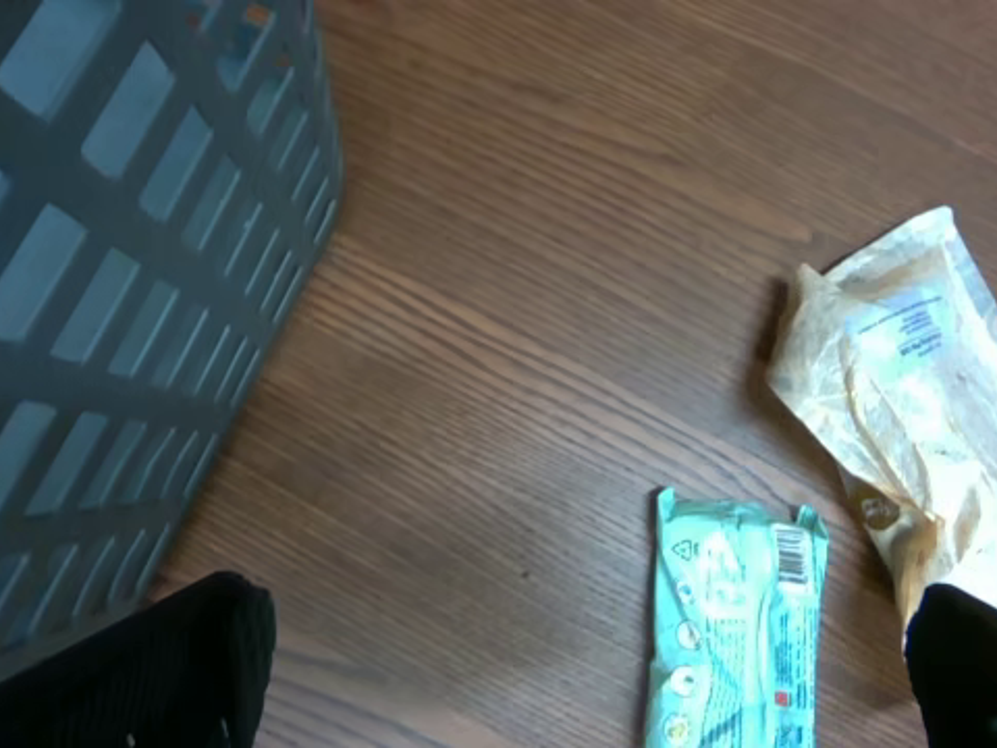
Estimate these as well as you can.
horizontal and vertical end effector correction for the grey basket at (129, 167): 0.095 meters left; 0.050 meters up
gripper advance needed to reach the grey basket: 0.075 meters
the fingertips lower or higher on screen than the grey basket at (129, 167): lower
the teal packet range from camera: 0.294 meters
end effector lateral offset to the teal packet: 0.069 meters right
